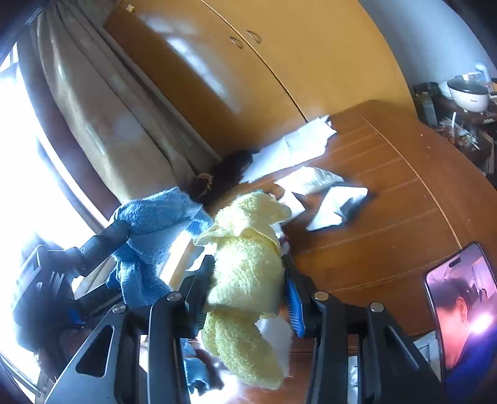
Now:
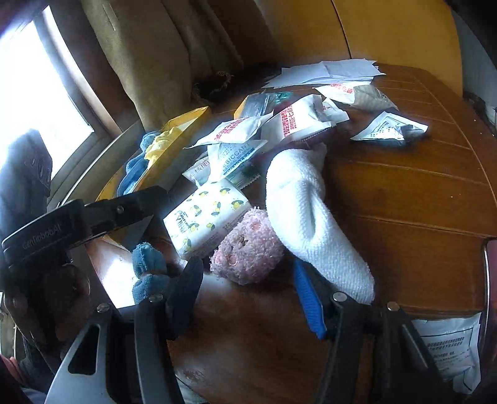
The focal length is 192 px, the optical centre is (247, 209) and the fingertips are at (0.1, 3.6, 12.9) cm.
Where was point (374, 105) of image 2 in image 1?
[321, 187]
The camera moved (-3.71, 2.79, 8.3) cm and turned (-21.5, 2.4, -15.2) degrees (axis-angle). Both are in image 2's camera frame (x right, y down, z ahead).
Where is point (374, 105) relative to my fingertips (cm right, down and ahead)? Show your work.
In image 1: (321, 187)
Lens distortion: too large to triangulate
Depth ≈ 17.7 cm
Right of the camera ≈ 16.2 cm
Down from the camera ≈ -13.3 cm
Offset = (right, down, depth) - fingertips = (16.2, -13.3, 17.7) - (0.1, 3.6, 12.9) = (16.1, -16.9, 4.8) cm
Between the fingers? no
